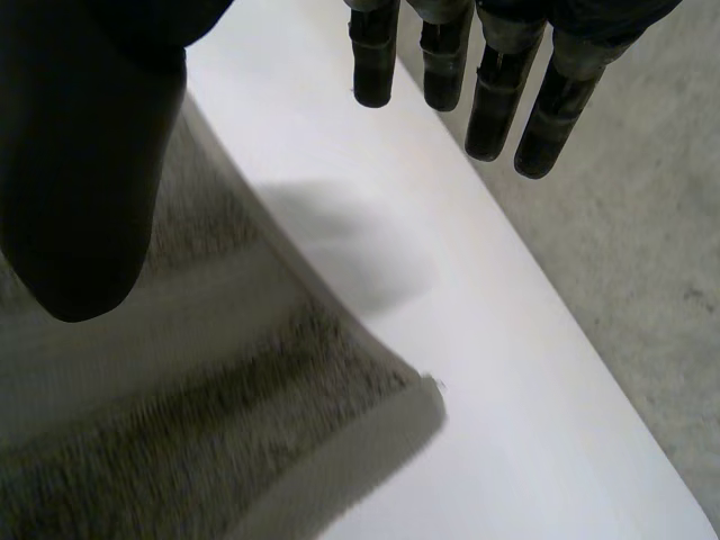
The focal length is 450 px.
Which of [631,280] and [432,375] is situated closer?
[432,375]

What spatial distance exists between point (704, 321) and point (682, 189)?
12.8 cm

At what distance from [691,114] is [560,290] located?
0.667 ft

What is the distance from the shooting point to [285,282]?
0.29 meters

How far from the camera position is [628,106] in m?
0.42

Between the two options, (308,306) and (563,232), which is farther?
(563,232)

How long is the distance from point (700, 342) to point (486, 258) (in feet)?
0.73

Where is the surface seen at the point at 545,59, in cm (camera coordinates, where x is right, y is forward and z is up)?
(19.4, 45.1, 21.2)

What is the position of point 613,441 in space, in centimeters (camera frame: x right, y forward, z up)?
(24.1, 41.1, -16.4)

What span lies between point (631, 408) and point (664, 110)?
0.987ft

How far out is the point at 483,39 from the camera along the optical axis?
0.48 metres

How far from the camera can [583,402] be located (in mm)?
416

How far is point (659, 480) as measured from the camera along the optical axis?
425mm

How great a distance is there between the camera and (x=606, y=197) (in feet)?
1.46

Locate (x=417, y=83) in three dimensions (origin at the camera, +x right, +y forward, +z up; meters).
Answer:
(0.073, 0.525, 0.217)

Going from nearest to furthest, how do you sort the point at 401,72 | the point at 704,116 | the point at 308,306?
the point at 308,306, the point at 704,116, the point at 401,72

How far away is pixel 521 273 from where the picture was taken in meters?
0.46

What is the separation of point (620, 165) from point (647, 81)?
7.8 centimetres

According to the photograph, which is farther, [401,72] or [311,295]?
[401,72]

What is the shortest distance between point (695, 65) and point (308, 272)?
387 mm

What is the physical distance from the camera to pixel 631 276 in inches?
17.62

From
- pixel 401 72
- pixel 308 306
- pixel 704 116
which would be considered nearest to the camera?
pixel 308 306

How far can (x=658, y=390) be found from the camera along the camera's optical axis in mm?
454
